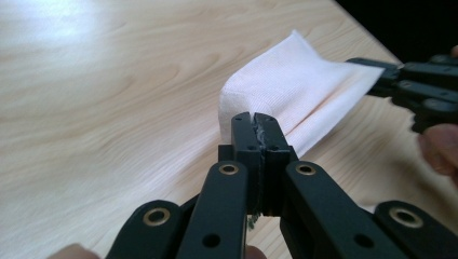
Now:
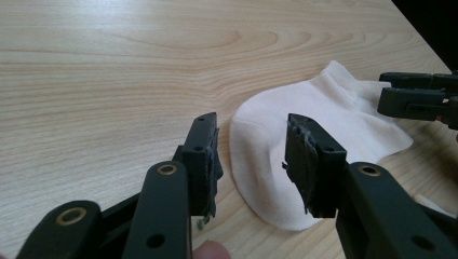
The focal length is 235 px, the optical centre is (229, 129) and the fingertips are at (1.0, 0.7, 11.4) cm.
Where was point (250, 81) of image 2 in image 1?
[143, 127]
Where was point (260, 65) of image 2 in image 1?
[157, 105]
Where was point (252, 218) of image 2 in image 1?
out of view
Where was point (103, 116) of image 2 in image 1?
out of view
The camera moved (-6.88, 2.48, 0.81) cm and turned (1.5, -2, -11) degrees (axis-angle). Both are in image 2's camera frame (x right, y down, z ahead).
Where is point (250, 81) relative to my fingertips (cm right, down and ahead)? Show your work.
Same point in image 1: (143, 127)
Lens distortion: small
With the camera's turn undone = (143, 127) rotated by (-1.5, 2, 11) degrees = (154, 118)
Shift in x = 154 - 250 = -96 px
Pixels from centre = 154 - 229 = -75 px
Depth = (focal length × move right - pixels from centre × move ahead) / shift = (235 × (-6.88) - (-75) × 0.81) / (-96) = (-1616.8 - (-60.75)) / (-96) = -1556.05 / (-96) = 16.2 cm
Right of the camera = (x - centre x) × depth / focal length = (250 - 229) × 16.2 / 235 = 1.4 cm
Down from the camera = (y - centre y) × depth / focal length = (81 - 129) × 16.2 / 235 = -3.3 cm
Offset = (right, down, depth) - fingertips = (1.4, -3.3, 16.2) - (1.0, 0.7, 11.4) = (0.4, -4.0, 4.8) cm
Between the fingers? no
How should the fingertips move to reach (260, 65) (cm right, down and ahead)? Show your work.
Same point in image 1: (157, 105)
Lens distortion: small
With the camera's turn undone = (157, 105) rotated by (-1.5, 2, 11) degrees = (171, 99)
Shift in x = 171 - 260 = -89 px
Pixels from centre = 171 - 229 = -58 px
Depth = (focal length × move right - pixels from centre × move ahead) / shift = (235 × (-6.88) - (-58) × 0.81) / (-89) = (-1616.8 - (-46.98)) / (-89) = -1569.82 / (-89) = 17.6 cm
Right of the camera = (x - centre x) × depth / focal length = (260 - 229) × 17.6 / 235 = 2.3 cm
Down from the camera = (y - centre y) × depth / focal length = (65 - 129) × 17.6 / 235 = -4.8 cm
Offset = (right, down, depth) - fingertips = (2.3, -4.8, 17.6) - (1.0, 0.7, 11.4) = (1.3, -5.5, 6.2) cm
Between the fingers? no
